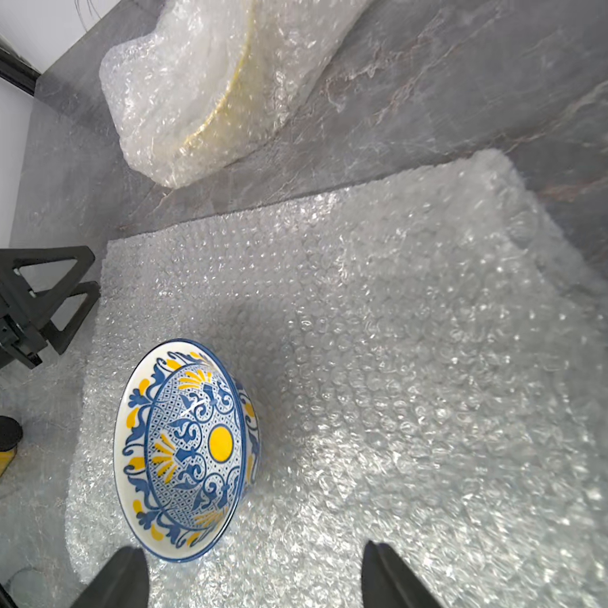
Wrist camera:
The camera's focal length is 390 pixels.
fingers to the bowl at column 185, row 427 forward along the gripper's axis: 0.164 m
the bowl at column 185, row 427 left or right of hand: left
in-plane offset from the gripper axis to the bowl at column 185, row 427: left 0.052 m, down 0.089 m
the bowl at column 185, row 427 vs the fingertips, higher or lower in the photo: higher
